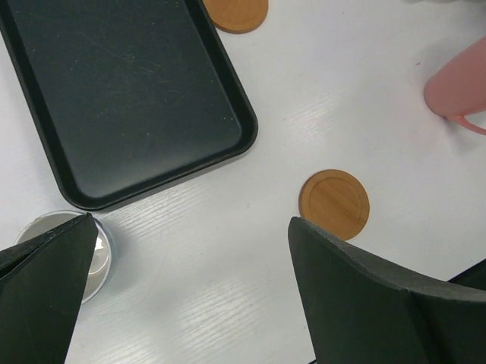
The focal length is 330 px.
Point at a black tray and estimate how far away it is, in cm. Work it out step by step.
Pixel: (139, 105)
Opposite edges: (30, 110), (219, 40)
Apparent size = sqrt((219 - 30)^2 + (110 - 40)^2) = 202 px
Physical size ≈ 24.0 cm
Distance = focal length * physical size / apparent size = 330 * 24.0 / 202 = 39.2 cm
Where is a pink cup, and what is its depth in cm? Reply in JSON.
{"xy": [474, 85], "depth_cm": 37.9}
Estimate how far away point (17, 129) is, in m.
0.385
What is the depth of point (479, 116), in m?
0.453
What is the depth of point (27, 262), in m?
0.091
